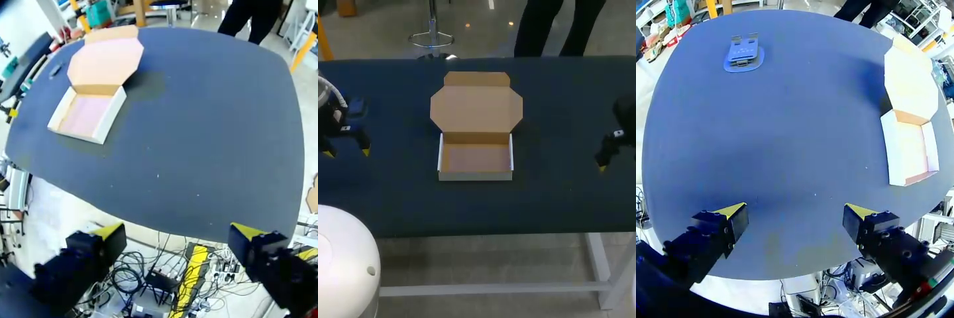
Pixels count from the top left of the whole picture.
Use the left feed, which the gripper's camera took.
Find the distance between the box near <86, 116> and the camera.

Roughly 14.5 inches.

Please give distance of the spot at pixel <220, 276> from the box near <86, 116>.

Best guess: 47.8 inches.

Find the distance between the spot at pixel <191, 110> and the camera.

The spot at pixel <191, 110> sits about 12.8 inches away.

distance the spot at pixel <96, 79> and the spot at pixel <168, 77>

It's about 7.6 inches.

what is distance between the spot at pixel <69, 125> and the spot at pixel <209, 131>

It comes to 14.7 inches.

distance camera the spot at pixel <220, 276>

Somewhere near 30.2 inches.

